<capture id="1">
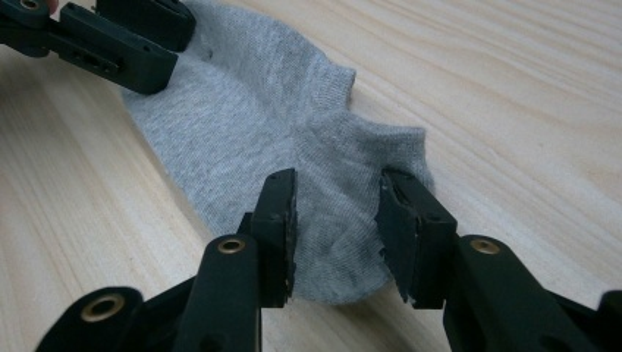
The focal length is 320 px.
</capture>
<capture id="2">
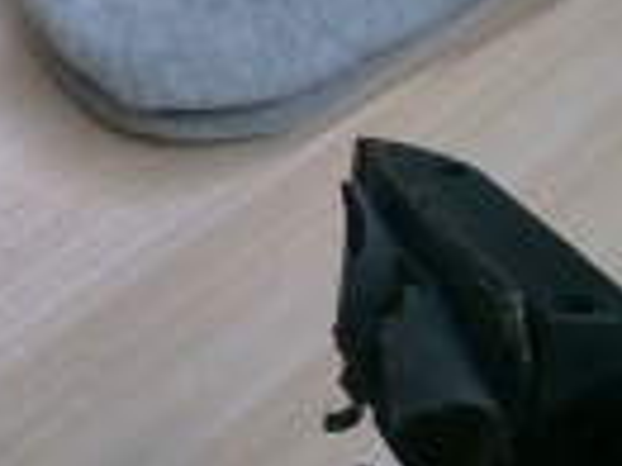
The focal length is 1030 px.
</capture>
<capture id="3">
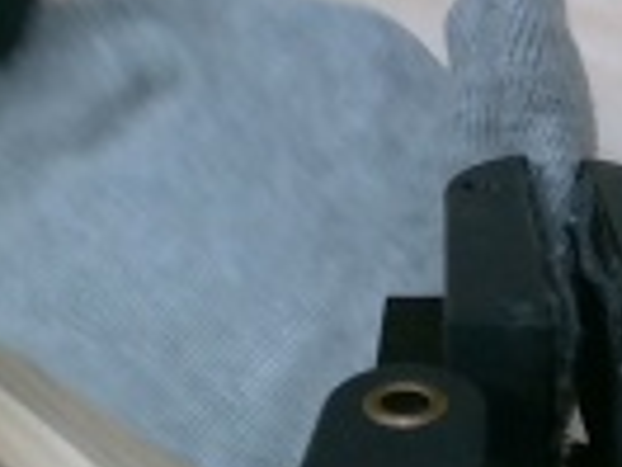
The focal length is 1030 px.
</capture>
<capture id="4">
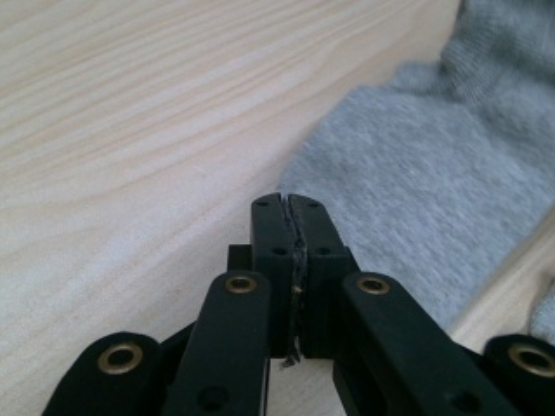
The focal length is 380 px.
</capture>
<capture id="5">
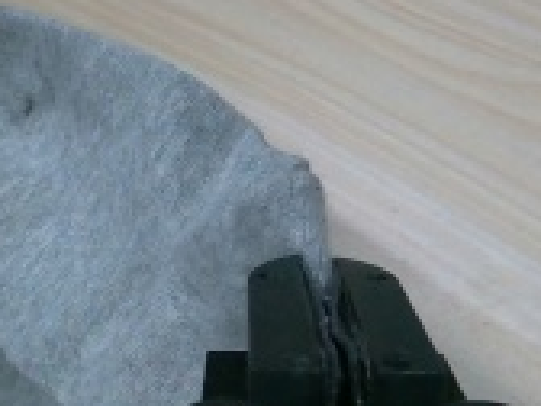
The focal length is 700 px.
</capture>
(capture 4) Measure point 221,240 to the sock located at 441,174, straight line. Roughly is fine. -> Taking depth into account, point 221,240 and the sock located at 441,174 are 8 centimetres apart.
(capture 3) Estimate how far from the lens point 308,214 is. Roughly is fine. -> From where the picture was taken, point 308,214 is about 15 centimetres away.
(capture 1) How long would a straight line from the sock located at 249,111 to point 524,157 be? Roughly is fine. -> Taking depth into account, the sock located at 249,111 and point 524,157 are 11 centimetres apart.
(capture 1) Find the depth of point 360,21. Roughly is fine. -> The photo places point 360,21 at a depth of 16 centimetres.
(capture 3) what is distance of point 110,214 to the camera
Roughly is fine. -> The range from the camera to point 110,214 is 17 centimetres.
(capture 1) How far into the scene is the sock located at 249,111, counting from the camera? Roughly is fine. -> The distance from the camera to the sock located at 249,111 is 13 centimetres.
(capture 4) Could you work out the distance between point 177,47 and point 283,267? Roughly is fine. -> Point 177,47 and point 283,267 are 14 centimetres apart.
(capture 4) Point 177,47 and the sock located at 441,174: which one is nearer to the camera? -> From the camera's viewpoint, the closer of point 177,47 and the sock located at 441,174 is the sock located at 441,174.
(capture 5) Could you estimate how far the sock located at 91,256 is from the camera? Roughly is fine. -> Relative to the camera, the sock located at 91,256 sits at a depth of 17 centimetres.
